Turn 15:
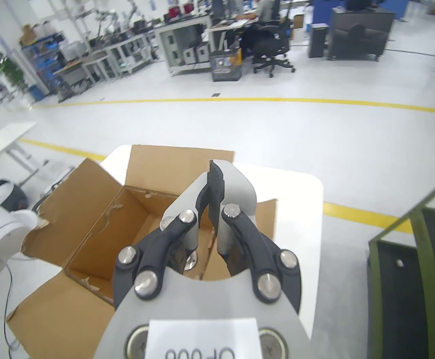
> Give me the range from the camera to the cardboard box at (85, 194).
roughly 1.2 ft
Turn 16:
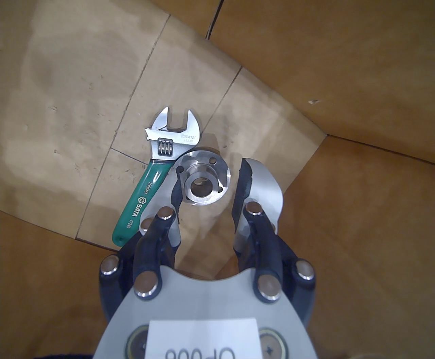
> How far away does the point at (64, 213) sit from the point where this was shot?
roughly 0.5 ft
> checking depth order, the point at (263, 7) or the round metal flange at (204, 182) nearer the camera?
the point at (263, 7)
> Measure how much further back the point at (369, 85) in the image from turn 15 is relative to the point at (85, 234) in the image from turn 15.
roughly 4.9 ft
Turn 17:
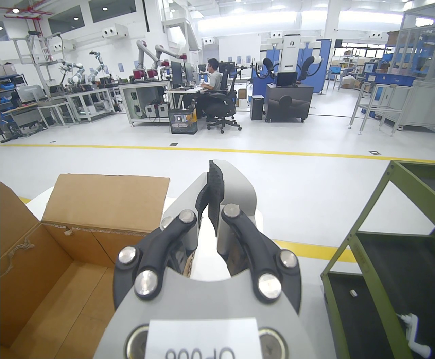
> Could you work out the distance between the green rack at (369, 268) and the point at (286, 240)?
roughly 2.1 ft
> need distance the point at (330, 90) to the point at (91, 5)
roughly 29.6 ft
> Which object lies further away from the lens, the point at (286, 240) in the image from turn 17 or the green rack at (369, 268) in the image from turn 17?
the point at (286, 240) in the image from turn 17
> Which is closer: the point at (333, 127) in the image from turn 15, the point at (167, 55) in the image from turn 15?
the point at (333, 127) in the image from turn 15
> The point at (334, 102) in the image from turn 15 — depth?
roughly 5.8 ft
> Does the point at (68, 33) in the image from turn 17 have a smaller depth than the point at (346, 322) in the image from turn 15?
no
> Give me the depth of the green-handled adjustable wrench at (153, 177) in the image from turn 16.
roughly 0.5 ft
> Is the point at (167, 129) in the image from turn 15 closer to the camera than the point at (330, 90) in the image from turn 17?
yes
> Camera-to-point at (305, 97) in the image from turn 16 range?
roughly 0.4 ft
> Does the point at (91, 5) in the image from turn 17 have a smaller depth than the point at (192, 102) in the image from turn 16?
no
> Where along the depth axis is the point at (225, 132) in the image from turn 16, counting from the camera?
roughly 0.5 ft
